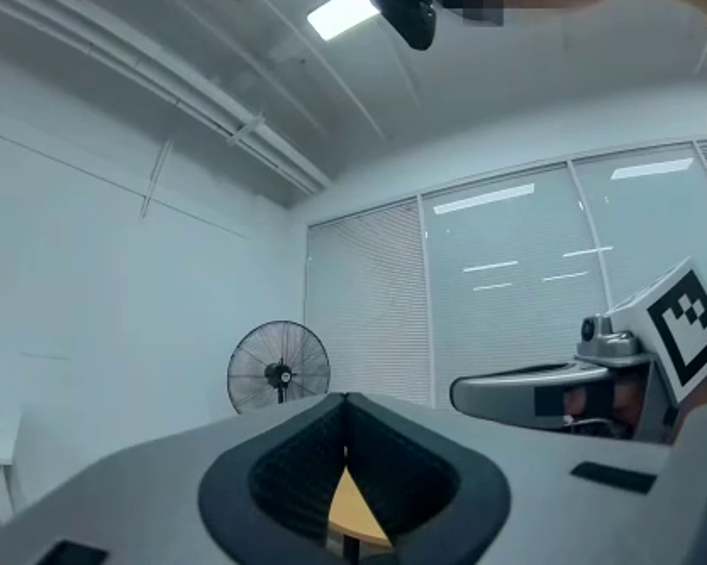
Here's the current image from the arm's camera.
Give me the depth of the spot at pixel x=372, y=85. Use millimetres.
Somewhere near 2102 millimetres.
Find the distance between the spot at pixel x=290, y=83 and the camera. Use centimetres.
Depth: 199.6 centimetres.
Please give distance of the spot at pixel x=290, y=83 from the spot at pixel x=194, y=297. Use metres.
I get 2.091 metres.
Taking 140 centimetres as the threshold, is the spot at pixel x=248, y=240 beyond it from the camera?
yes
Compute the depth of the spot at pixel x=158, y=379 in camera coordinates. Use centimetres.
138.9 centimetres.
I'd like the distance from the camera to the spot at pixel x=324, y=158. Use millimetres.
The depth is 2529 millimetres.
